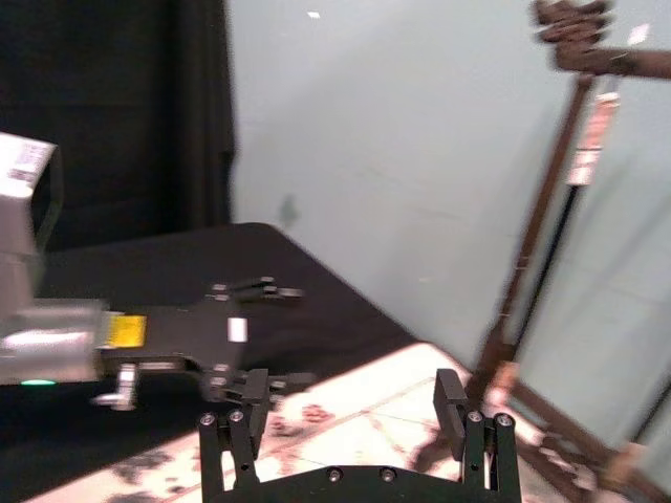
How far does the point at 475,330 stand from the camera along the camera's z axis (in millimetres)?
468

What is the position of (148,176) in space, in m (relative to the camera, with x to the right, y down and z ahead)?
(-0.403, -0.164, 0.897)

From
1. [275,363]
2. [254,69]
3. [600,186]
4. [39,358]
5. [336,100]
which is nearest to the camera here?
[39,358]

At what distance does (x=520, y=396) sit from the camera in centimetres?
31.1

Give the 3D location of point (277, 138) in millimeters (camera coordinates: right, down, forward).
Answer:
(-101, -205, 750)

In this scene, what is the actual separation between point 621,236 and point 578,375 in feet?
0.451

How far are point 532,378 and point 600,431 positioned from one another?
0.070 m

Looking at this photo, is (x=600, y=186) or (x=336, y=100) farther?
(x=336, y=100)

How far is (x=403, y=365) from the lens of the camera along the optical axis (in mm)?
478

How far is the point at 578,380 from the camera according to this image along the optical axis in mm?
382

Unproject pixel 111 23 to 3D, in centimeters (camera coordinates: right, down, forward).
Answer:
(-40.7, -42.0, 75.2)

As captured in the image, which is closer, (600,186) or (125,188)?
(600,186)

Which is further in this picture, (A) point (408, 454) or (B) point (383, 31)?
(B) point (383, 31)

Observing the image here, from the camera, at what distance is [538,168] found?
37.6 centimetres

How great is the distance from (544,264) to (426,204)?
244 millimetres

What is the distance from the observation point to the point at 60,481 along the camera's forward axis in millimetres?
322

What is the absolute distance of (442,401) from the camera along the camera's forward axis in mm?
150

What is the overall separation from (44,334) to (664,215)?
1.448 ft

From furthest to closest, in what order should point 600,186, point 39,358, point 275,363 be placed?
point 275,363 → point 600,186 → point 39,358

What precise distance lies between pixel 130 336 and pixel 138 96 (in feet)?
2.300

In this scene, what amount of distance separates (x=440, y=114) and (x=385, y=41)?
0.413ft

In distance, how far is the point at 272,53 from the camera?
711 mm

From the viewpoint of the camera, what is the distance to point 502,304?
0.307 metres
